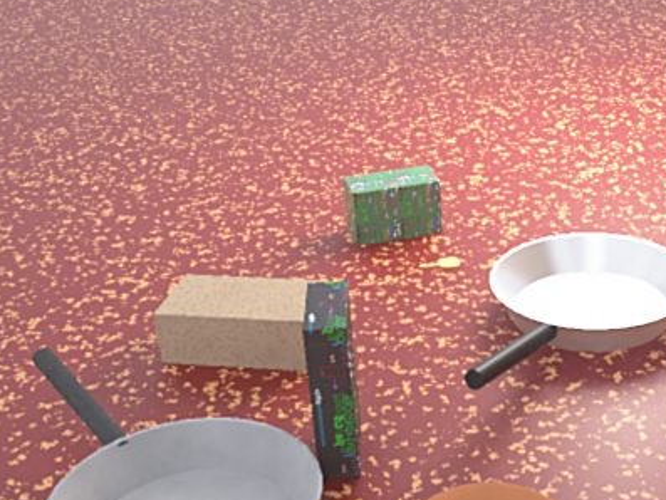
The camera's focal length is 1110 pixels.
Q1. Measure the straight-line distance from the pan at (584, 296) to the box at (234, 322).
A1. 42 centimetres.

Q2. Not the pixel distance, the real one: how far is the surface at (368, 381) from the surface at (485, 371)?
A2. 18 centimetres.

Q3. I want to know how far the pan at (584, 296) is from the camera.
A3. 133 centimetres.

